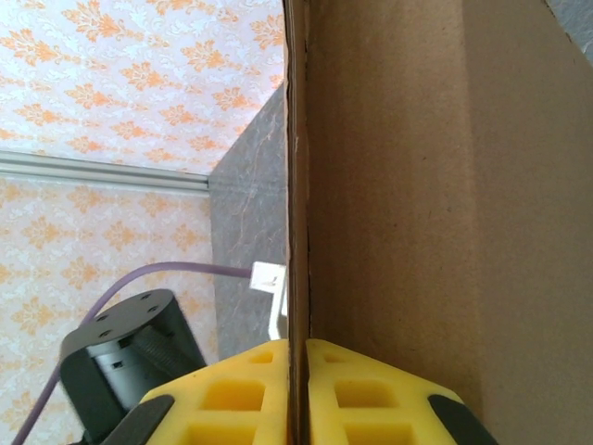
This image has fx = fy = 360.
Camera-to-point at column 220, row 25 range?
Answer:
Approximately 42 centimeters
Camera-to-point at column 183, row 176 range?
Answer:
Approximately 76 centimeters
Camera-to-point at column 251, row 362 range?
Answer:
Approximately 8 centimeters
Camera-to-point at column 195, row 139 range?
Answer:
Approximately 65 centimeters
